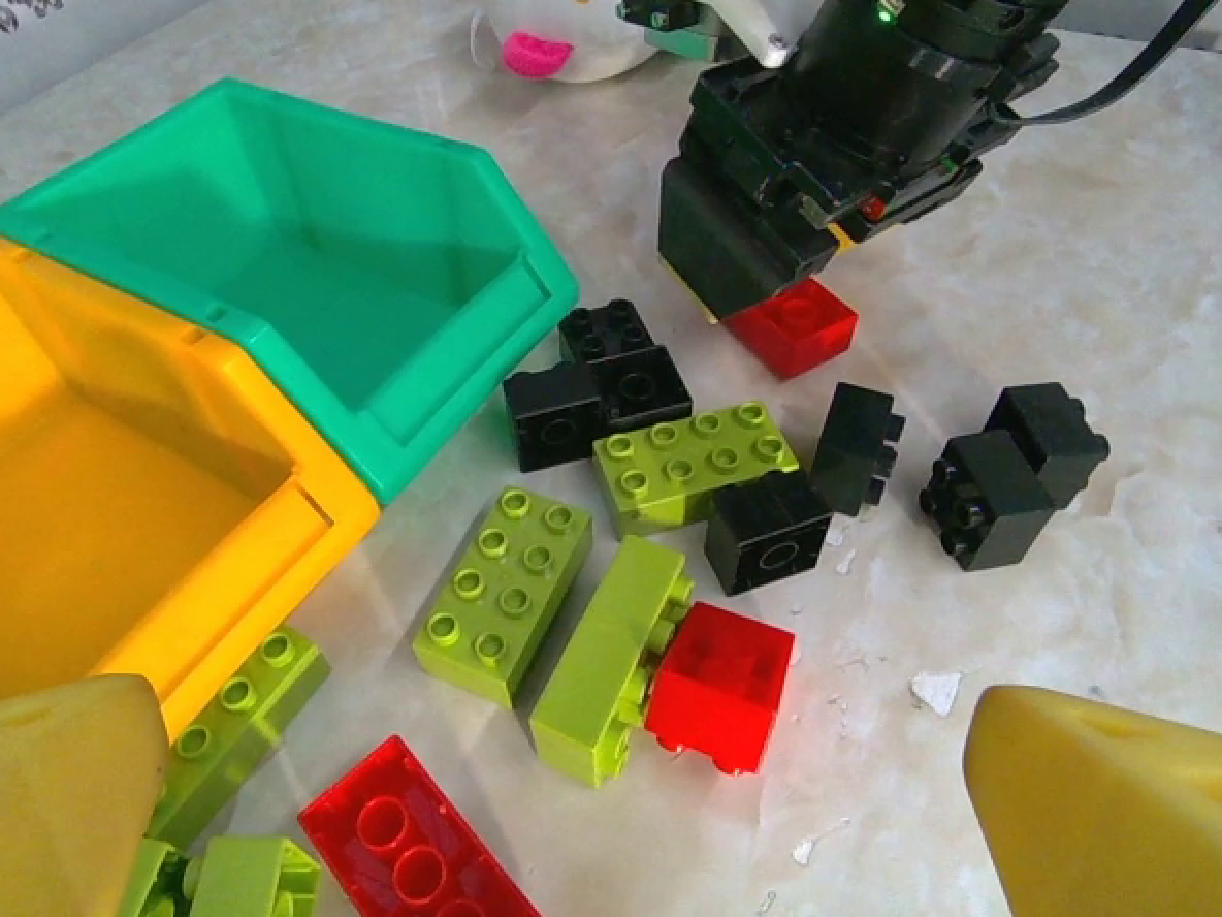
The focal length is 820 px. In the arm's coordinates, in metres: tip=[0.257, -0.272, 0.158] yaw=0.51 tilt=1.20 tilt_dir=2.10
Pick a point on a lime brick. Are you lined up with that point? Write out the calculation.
Lime brick: at (609, 657)
Where the gripper would land, going straight down: below the picture
Gap right in the picture ≈ 0.007 m
Gap up in the picture ≈ 0.066 m
Picture right, in the arm's axes = (cos(yaw), sin(yaw)) = (cos(0.51), sin(0.51)) = (0.873, 0.488)
Picture up, in the arm's axes = (-sin(yaw), cos(yaw)) = (-0.488, 0.873)
Move = gap right × picture right + gap up × picture up = 0.007 × (0.873, 0.488) + 0.066 × (-0.488, 0.873) = (-0.026, 0.061) m
Goal = tip + move = (0.257, -0.272) + (-0.026, 0.061) = (0.231, -0.211) m
Length of the move = √((-0.026)² + 0.061²) = 0.066 m
Lined up (within 0.02 m)? 0.066 ≥ 0.02, so no
